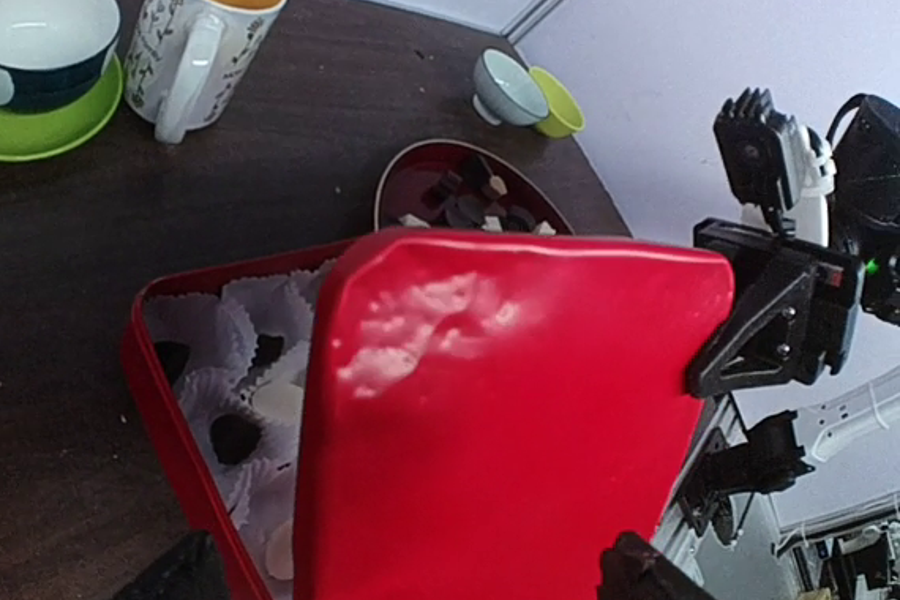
**Question:** Left of the end effector or right of it, where's the lid?
**Answer:** right

**Question:** What's the horizontal offset of the patterned mug @ (202, 40) from the tool tip in this view?
**Answer:** left: 120 millimeters

**Question:** Please report the up or down distance, in the wrist camera image, between the gripper's pointing line and the patterned mug @ (202, 40).
**Answer:** up: 107 millimeters

**Question:** Tell me how much farther the gripper must advance to line up with the patterned mug @ (202, 40).
**Answer:** 235 millimeters

**Question:** Advance the TCP 130 millimeters along its approach direction: would it remain short of the lid? Reply YES or NO.
**Answer:** NO

